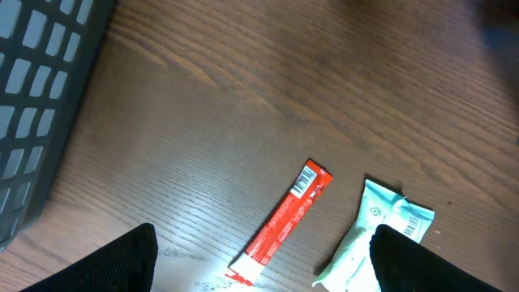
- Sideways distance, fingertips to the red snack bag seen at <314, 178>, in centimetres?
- Right by 5.7 centimetres.
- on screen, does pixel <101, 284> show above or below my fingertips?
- Below.
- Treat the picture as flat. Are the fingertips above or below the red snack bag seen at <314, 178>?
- Below.
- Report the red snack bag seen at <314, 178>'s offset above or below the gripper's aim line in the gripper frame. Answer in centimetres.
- Down by 8.4 centimetres.
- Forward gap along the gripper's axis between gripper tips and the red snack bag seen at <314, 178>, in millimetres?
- 169 millimetres.
